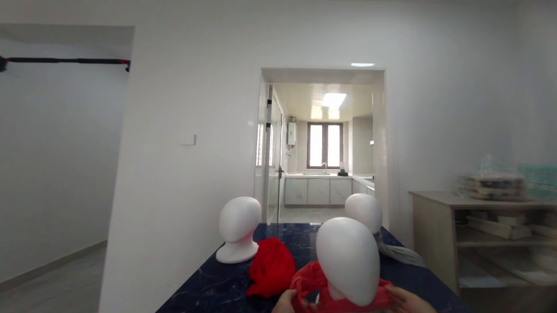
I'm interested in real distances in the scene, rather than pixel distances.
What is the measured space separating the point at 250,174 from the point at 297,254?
623mm

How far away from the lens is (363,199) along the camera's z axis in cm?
84.6

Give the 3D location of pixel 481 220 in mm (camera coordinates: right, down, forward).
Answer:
(1226, 523, 953)

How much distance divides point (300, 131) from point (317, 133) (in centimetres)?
52.5

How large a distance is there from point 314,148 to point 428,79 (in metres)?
3.566

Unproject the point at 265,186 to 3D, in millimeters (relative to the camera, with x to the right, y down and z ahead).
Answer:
(-96, 312, 1551)

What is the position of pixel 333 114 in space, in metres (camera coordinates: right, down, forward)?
(1.300, -1.348, 4.126)

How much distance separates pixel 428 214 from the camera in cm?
94.5

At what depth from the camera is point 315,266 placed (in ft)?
1.806

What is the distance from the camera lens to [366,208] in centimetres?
81.3

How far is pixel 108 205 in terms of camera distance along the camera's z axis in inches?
57.51

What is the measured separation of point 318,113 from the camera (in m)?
4.013

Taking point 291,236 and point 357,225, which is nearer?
point 357,225

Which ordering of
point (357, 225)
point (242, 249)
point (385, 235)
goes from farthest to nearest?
1. point (385, 235)
2. point (242, 249)
3. point (357, 225)

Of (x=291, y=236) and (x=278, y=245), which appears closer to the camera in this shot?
(x=278, y=245)

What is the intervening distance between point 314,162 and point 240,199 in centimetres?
424.3

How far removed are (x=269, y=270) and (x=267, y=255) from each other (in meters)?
0.103

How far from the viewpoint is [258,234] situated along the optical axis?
1.055 m

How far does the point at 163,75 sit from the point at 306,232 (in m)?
1.544

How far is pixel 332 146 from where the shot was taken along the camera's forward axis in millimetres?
4683

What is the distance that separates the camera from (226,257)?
2.553ft

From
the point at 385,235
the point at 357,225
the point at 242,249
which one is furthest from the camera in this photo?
the point at 385,235

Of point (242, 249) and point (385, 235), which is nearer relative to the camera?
point (242, 249)
